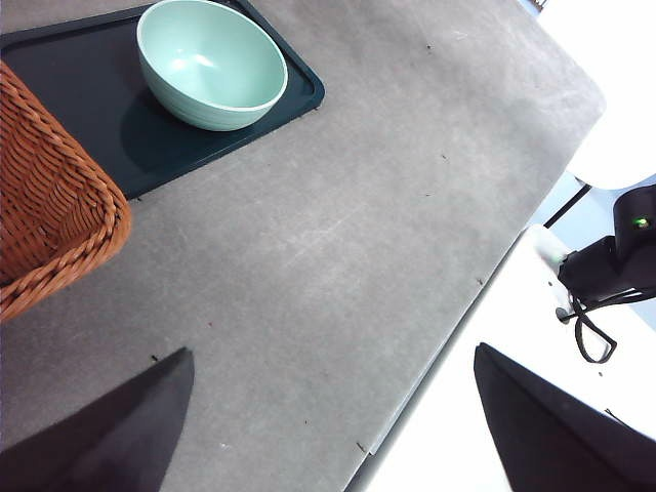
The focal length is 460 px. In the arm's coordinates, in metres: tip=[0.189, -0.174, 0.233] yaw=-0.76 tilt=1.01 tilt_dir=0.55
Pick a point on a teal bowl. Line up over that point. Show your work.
Teal bowl: pixel (213, 65)
Where the gripper would land: (205, 478)
Offset right in the picture ≈ -0.050 m
Offset up in the picture ≈ 0.343 m
Picture right, in the arm's axes = (cos(yaw), sin(yaw)) = (cos(-0.76), sin(-0.76)) = (0.725, -0.689)
Picture up, in the arm's axes = (-sin(yaw), cos(yaw)) = (0.689, 0.725)
Move = offset right × picture right + offset up × picture up = -0.050 × (0.725, -0.689) + 0.343 × (0.689, 0.725) = (0.200, 0.283) m
Target = tip + move = (0.189, -0.174) + (0.200, 0.283) = (0.389, 0.109) m
Distance to move = √(0.200² + 0.283²) = 0.347 m
Lined up before the move (within 0.02 m)? 0.347 ≥ 0.02, so no
